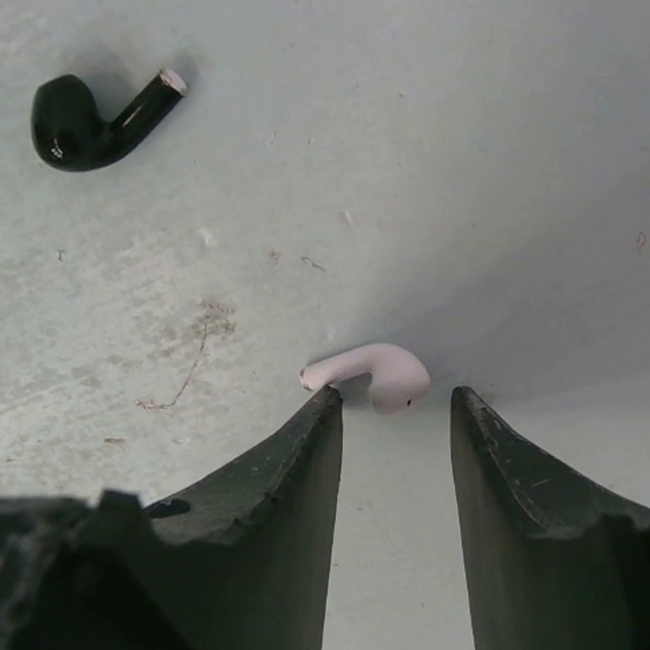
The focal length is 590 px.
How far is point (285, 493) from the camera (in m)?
0.082
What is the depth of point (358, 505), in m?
0.171
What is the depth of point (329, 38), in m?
0.112
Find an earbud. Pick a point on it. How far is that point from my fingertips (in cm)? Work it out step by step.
Where the fingertips would meet: at (393, 396), depth ≈ 14.9 cm
Earbud: at (381, 359), depth ≈ 14.6 cm
Ahead = object depth − fingertip depth = 14.6 − 14.9 = -0.3 cm
Right of the fingertips ≈ -0.3 cm
Down from the fingertips ≈ -0.9 cm
Total distance = √(ahead² + right² + down²) = √((-0.3)² + (-0.3)² + (-0.9)²) = 1.0 cm
